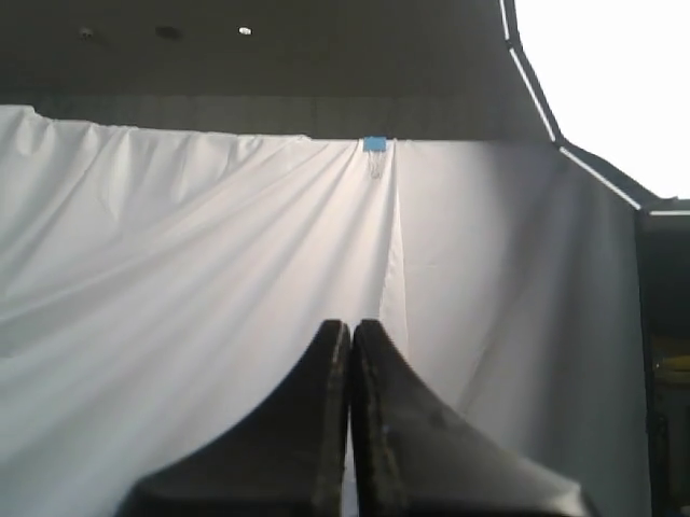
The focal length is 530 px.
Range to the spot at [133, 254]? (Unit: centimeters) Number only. 112.1
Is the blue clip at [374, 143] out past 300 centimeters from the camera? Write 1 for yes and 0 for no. 0
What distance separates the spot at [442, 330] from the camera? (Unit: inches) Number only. 45.5
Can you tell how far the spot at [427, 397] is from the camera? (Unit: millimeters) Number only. 83
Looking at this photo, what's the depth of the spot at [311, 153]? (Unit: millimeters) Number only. 1168
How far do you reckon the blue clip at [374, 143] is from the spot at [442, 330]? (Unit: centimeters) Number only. 43.5
